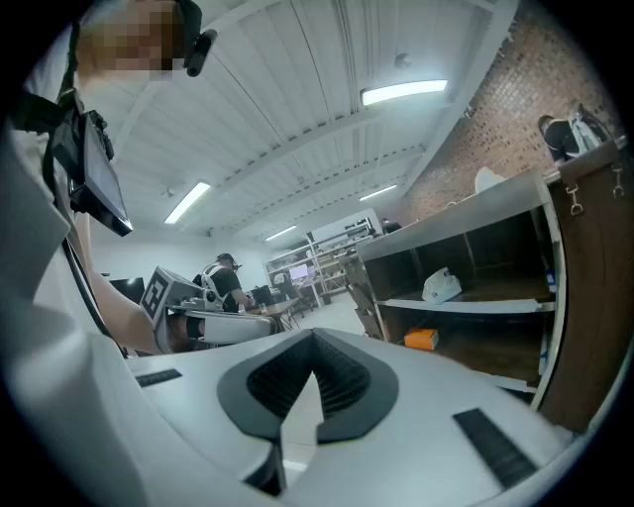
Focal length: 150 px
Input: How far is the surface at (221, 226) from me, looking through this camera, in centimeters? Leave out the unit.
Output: 342
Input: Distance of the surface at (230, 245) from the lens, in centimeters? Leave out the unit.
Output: 363
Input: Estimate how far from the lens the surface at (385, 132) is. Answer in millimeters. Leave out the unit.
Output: 2061
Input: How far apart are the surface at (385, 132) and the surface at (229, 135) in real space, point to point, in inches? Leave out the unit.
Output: 98
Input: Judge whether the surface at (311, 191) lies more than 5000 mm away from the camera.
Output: Nope.
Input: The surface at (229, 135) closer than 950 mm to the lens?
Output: Nope.
